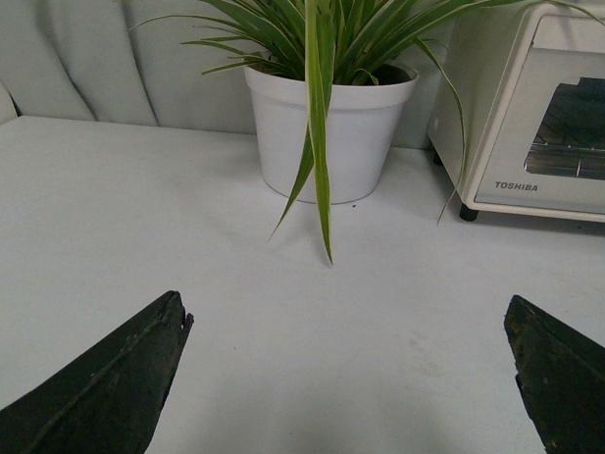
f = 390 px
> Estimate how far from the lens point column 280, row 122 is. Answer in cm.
Looks like 37.3 centimetres.
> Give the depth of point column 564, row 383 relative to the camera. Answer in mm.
That's 78 millimetres.
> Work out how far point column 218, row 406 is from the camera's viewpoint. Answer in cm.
Its depth is about 22.0 centimetres.
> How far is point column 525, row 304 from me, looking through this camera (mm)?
Depth: 92 millimetres.
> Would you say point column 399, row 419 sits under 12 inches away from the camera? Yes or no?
yes
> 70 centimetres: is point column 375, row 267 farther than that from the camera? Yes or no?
no
